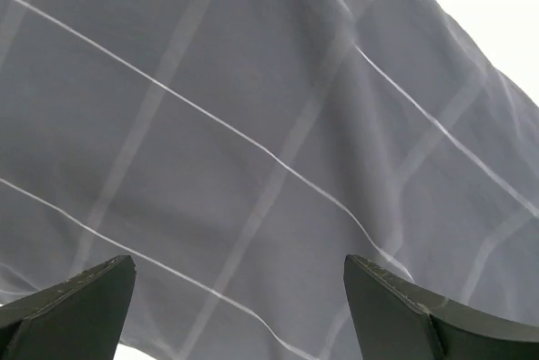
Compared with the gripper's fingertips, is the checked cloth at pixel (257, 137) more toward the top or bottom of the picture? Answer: top
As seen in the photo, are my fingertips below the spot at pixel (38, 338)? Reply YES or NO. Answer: NO
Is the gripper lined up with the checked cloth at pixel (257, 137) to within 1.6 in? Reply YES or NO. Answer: YES
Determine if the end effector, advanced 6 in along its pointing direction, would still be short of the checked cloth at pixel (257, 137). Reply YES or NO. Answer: NO
